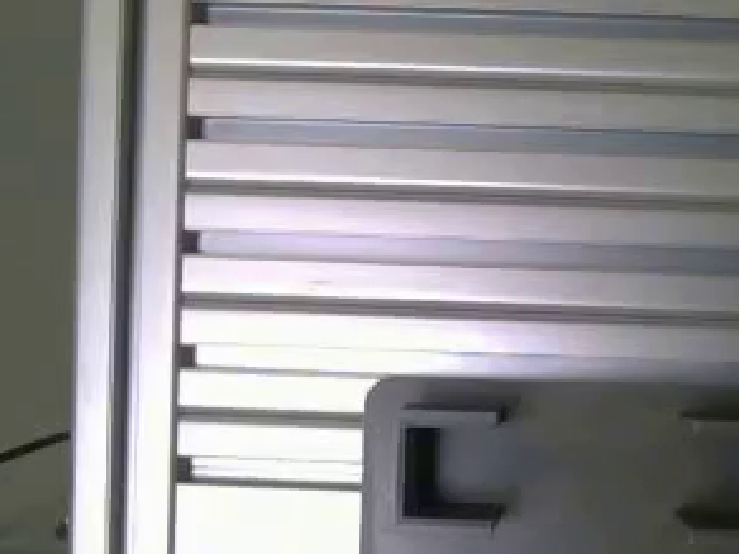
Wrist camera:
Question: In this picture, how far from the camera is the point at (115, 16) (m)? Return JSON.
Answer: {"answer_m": 0.378}

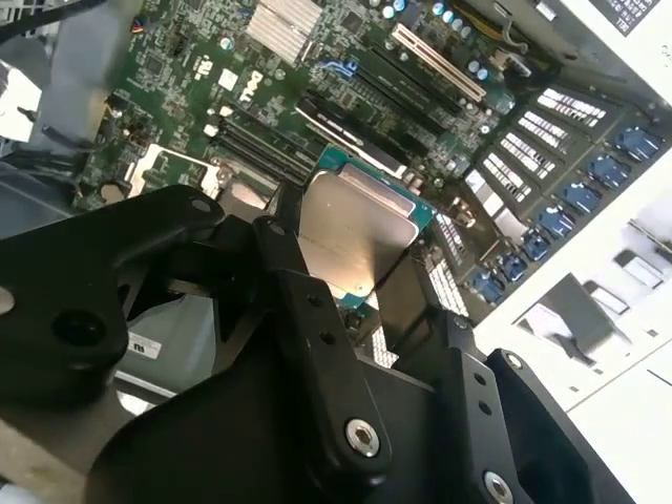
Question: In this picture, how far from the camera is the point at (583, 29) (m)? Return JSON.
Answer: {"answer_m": 0.195}

